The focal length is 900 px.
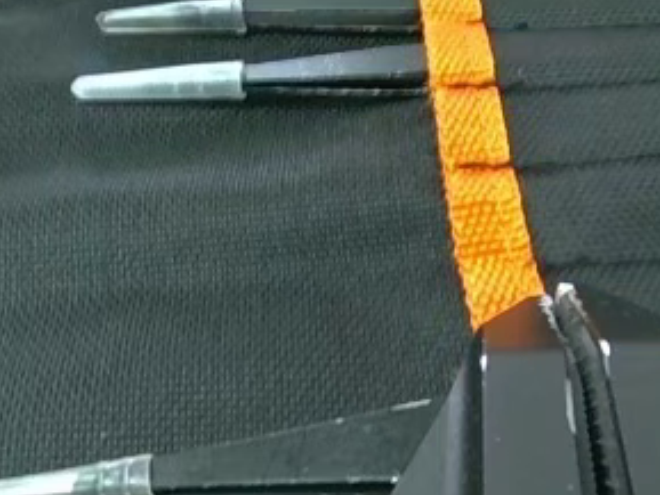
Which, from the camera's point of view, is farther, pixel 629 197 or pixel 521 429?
pixel 629 197

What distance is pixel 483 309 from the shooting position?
4.45 inches

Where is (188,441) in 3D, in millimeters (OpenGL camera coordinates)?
(-16, -23, -108)

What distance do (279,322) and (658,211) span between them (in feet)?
0.174

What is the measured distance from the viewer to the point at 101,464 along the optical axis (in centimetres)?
10.6

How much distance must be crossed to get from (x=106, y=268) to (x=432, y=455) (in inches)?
2.66

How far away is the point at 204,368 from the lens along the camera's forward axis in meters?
0.115

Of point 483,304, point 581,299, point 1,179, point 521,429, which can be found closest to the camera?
point 521,429

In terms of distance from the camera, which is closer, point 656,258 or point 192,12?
point 656,258

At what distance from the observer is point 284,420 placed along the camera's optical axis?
10.9 centimetres

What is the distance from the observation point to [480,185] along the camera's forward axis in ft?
0.408

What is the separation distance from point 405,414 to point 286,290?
0.99 inches

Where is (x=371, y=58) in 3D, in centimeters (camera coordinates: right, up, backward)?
(0.7, 3.0, -14.2)

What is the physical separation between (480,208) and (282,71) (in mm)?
41

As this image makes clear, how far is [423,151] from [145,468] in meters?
0.058

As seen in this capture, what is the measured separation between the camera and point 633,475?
62 mm

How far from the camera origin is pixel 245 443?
104mm

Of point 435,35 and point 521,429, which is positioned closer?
point 521,429

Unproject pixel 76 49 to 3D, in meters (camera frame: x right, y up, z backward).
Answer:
(-0.041, 0.032, -0.156)

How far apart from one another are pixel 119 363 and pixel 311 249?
2.8cm

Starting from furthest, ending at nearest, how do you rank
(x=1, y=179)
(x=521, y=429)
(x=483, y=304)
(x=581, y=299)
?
(x=1, y=179) > (x=483, y=304) > (x=581, y=299) > (x=521, y=429)

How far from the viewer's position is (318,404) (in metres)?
0.109

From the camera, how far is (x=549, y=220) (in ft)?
0.393
